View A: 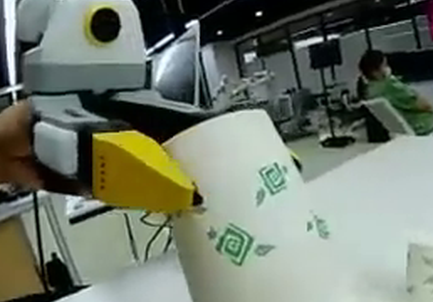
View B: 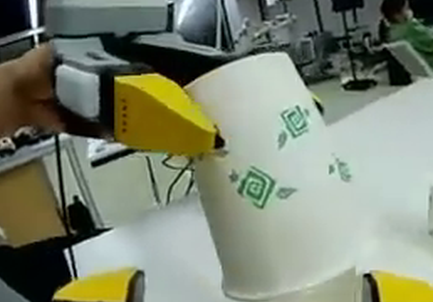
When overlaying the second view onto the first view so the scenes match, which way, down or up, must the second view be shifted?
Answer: Down.
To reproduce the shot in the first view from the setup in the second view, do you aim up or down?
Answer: Up.
